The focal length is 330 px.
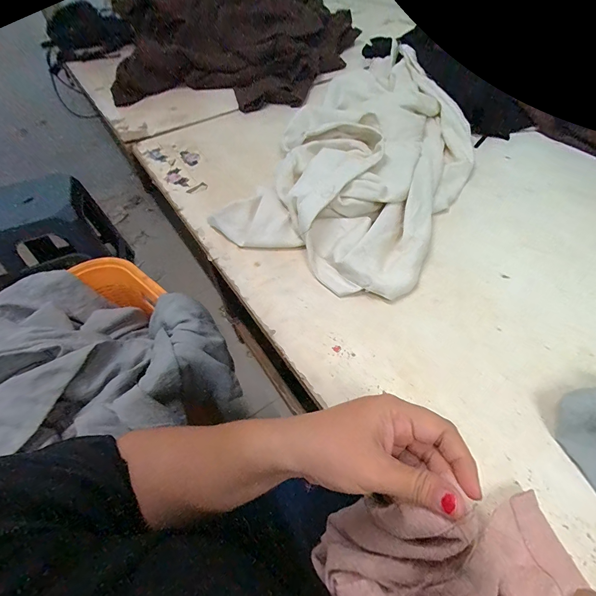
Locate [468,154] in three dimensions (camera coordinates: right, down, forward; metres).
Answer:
(0.293, -0.247, 0.571)

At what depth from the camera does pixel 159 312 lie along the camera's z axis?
0.62 m

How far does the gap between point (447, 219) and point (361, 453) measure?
409 mm

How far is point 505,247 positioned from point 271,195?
0.34 meters

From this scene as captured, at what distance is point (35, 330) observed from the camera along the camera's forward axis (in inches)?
22.85

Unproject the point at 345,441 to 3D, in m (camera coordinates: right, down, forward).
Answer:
(0.030, 0.091, 0.210)

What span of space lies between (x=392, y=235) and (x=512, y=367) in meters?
0.21

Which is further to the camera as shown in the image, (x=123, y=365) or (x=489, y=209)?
(x=123, y=365)

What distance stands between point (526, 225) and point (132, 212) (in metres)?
1.74

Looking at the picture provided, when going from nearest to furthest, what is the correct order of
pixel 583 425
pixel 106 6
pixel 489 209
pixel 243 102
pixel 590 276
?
pixel 583 425 < pixel 590 276 < pixel 489 209 < pixel 243 102 < pixel 106 6

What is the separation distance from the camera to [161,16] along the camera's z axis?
2.966 ft

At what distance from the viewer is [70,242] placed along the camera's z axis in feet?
4.29

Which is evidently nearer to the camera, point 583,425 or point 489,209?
point 583,425

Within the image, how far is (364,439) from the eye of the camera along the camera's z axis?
21.1 cm

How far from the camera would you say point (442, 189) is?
20.77 inches

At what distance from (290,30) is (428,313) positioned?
90.6cm

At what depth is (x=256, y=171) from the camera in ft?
2.13

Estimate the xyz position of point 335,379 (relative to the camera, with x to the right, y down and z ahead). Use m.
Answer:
(0.041, 0.090, 0.362)

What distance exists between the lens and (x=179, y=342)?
0.56 meters

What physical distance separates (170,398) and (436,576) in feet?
1.43

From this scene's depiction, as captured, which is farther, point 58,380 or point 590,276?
point 58,380

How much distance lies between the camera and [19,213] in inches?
44.20

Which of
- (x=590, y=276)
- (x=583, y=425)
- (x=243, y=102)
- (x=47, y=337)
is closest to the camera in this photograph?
(x=583, y=425)
